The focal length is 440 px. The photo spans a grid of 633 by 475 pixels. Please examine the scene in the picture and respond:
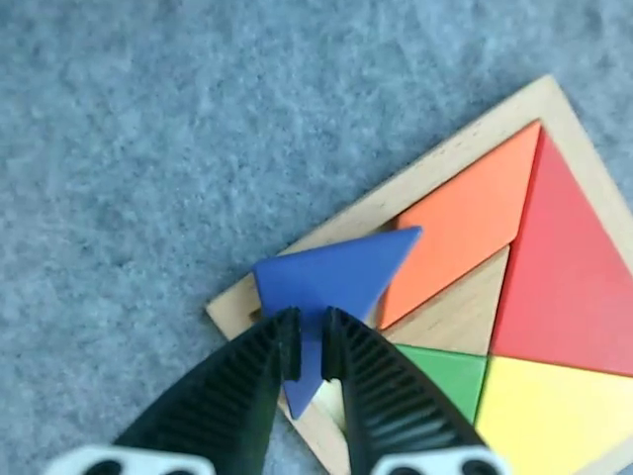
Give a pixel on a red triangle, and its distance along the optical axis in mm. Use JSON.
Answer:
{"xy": [564, 277], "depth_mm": 132}

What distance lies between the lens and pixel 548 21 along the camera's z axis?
0.131 m

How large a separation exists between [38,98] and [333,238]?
0.092 metres

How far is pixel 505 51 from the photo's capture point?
0.132 metres

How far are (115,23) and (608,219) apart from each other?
152 millimetres

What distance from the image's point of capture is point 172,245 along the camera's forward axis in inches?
5.24

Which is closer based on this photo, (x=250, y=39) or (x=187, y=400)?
(x=187, y=400)

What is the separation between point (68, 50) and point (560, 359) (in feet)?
0.551

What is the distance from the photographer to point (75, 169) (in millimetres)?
128

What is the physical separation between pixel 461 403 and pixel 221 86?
0.117m

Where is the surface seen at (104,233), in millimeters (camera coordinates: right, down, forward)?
(-65, -1, 131)

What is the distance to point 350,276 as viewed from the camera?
0.121 m

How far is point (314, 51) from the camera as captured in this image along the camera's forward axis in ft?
0.421

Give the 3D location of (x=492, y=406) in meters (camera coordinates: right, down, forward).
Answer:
(0.050, 0.051, 0.136)

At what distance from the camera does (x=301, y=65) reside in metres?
0.129

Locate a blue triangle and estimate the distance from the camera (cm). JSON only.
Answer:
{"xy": [336, 277], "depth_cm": 12.1}

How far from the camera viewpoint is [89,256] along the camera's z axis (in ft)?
0.433

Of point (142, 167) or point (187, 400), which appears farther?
point (142, 167)

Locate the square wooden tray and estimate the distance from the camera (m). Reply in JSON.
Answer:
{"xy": [326, 233], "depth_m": 0.128}
